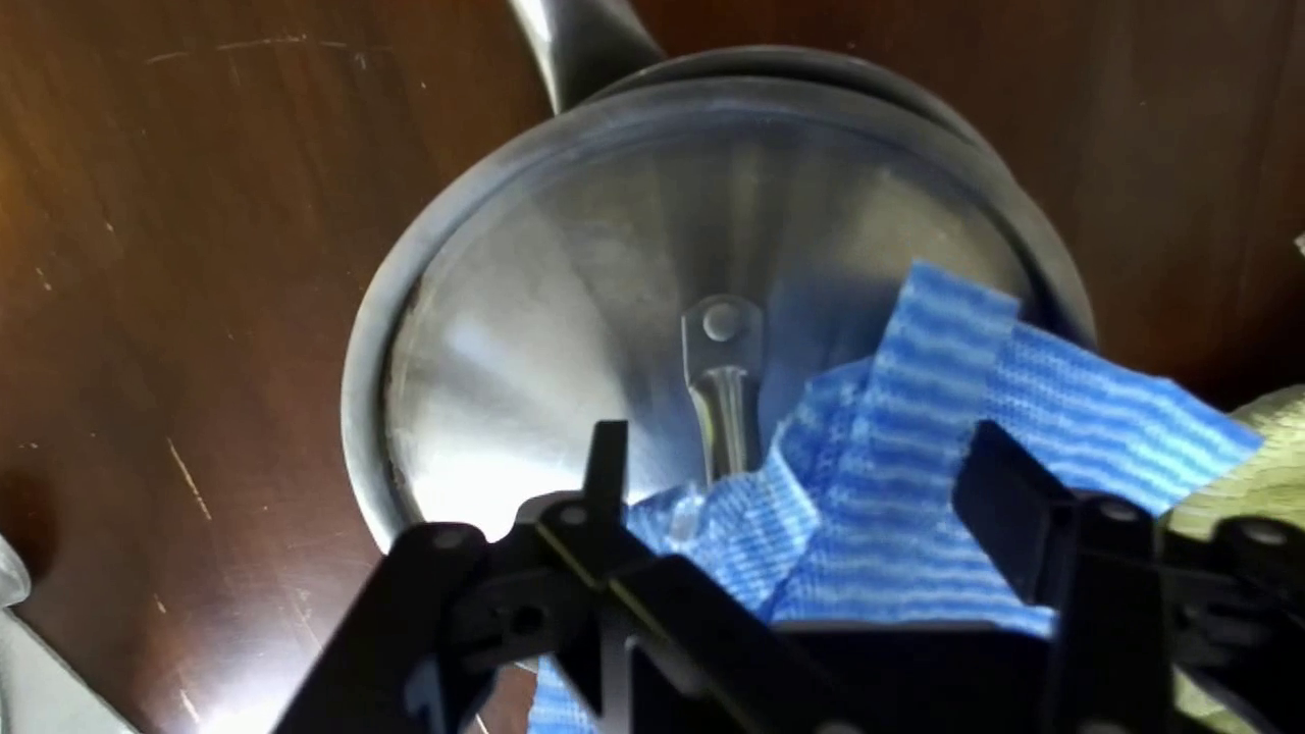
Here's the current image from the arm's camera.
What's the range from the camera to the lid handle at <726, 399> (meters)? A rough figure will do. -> 0.17 meters
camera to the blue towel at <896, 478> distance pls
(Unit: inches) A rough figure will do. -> 6 inches
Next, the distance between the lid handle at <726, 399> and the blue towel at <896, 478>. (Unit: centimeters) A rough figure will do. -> 4 centimeters
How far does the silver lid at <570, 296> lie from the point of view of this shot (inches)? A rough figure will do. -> 7 inches
